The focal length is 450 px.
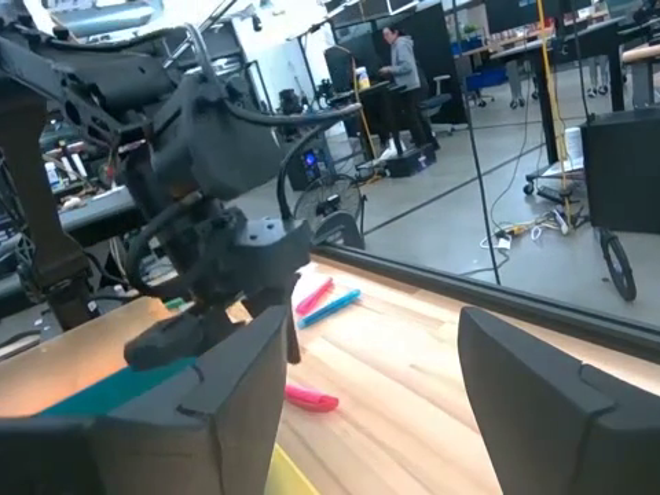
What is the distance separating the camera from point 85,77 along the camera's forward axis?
0.995 feet

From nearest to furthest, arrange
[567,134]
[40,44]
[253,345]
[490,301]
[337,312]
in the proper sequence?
[253,345] → [40,44] → [490,301] → [337,312] → [567,134]

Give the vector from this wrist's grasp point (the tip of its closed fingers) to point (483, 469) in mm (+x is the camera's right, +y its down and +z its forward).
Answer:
(87, 123, 172)

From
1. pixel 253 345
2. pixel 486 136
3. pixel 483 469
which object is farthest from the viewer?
pixel 486 136

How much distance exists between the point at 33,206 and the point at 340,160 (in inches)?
176.38

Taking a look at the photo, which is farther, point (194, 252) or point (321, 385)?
point (321, 385)

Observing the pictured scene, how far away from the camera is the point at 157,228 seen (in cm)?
32.5

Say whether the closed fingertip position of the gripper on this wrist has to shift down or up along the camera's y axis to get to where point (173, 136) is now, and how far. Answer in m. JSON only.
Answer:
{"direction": "up", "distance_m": 0.089}

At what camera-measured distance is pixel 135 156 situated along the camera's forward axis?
1.045 feet

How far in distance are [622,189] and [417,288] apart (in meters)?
1.96

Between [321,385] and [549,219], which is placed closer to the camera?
[321,385]

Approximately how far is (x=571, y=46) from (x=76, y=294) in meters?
2.96

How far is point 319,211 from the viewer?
3054 millimetres

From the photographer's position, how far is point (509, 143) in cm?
404.6

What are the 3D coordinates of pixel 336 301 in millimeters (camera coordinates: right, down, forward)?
(7, 66, 544)

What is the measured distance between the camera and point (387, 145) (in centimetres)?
475.3

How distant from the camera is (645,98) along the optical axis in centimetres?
215.2

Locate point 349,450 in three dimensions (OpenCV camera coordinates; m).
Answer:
(0.015, 0.152, 0.330)

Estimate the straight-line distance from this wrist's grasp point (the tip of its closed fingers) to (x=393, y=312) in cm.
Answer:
39.9

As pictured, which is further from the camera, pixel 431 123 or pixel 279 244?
pixel 431 123

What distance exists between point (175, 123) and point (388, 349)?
11.08 inches

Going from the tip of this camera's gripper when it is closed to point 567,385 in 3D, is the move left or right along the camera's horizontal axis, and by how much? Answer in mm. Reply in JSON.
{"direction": "right", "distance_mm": 25}

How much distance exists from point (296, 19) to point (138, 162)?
499.7cm

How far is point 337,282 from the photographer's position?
0.62 meters

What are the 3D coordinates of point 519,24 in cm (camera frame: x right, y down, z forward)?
(157.8, -186.5, 367.9)

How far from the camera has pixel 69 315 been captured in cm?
66.2

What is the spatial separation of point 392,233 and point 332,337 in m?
2.69
